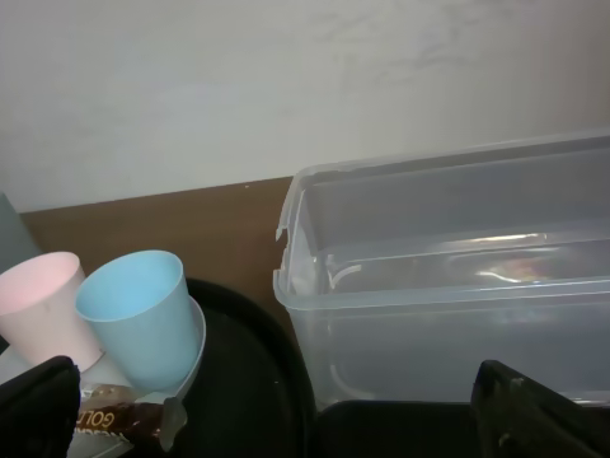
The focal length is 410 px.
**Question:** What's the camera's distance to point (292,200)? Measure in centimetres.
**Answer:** Around 31.4 cm.

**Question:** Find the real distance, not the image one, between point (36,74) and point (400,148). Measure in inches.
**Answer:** Straight line: 21.3 in.

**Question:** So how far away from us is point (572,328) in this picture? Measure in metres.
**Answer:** 0.222 m or so.

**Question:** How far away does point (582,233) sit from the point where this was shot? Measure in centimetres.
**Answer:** I'd say 38.5 cm.

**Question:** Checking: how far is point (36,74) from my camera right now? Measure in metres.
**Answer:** Its depth is about 0.565 m.

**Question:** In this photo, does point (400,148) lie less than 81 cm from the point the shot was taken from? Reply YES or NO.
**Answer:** YES

